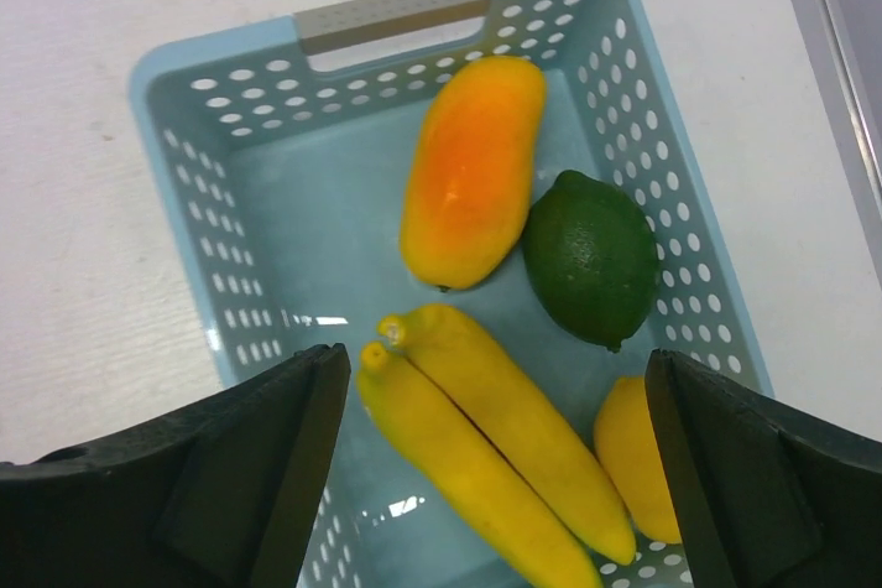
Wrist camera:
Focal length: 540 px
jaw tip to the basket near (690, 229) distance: 0.141 m
